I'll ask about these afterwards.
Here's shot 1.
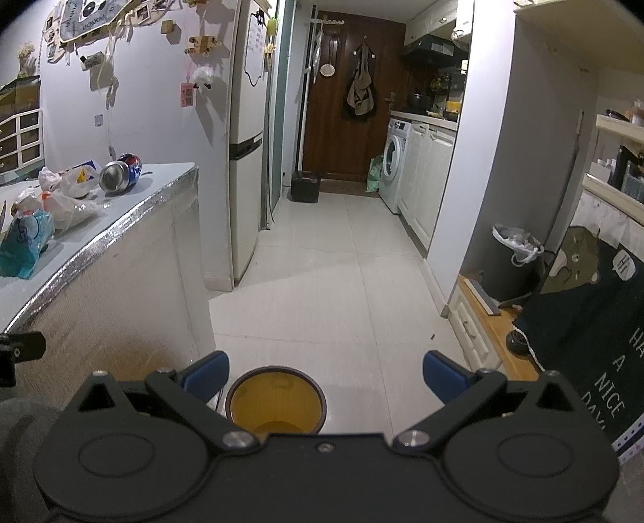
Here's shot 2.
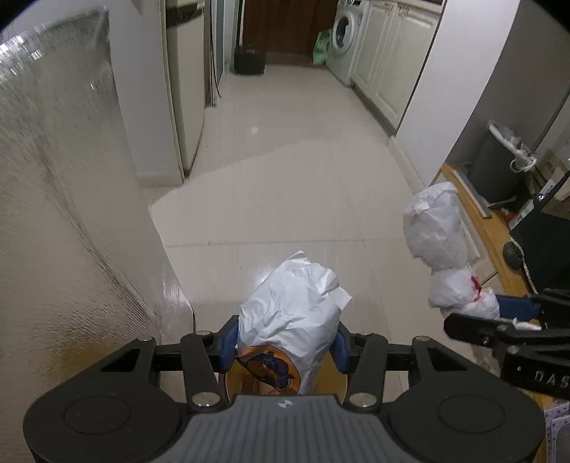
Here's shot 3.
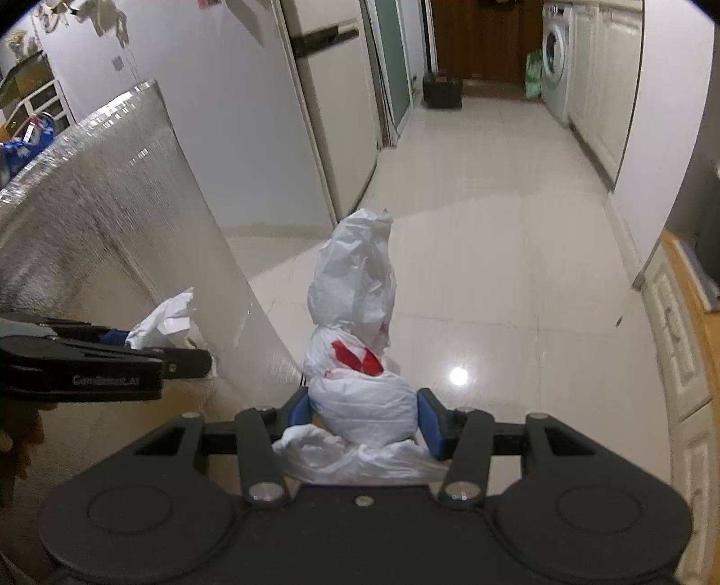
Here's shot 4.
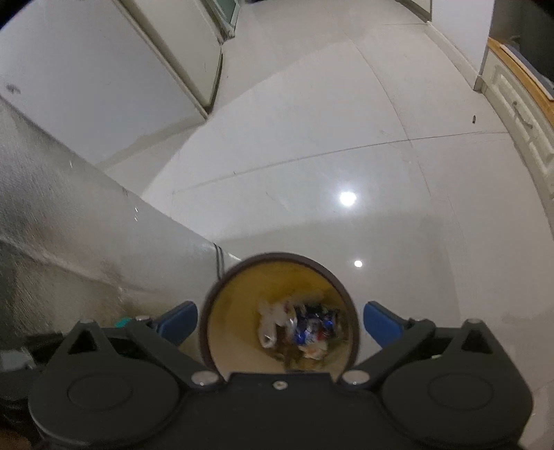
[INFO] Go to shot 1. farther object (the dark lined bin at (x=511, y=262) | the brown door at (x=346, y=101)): The brown door
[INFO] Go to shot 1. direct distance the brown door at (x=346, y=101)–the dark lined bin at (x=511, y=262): 8.3 ft
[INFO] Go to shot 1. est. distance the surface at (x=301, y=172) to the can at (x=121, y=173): 8.0 ft
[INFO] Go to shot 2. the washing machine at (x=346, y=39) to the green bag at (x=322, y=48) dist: 1.6 ft
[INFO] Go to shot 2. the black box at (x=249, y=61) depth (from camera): 5.4 ft
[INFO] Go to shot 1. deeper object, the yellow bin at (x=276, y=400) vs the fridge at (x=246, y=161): The fridge
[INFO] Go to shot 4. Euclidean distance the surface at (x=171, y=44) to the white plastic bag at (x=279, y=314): 3.0 ft
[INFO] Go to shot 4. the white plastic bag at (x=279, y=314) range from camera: 1.7 ft
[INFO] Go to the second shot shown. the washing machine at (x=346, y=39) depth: 5.2 ft
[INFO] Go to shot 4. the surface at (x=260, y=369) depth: 1.6 ft
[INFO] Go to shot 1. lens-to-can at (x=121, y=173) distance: 1.3 ft
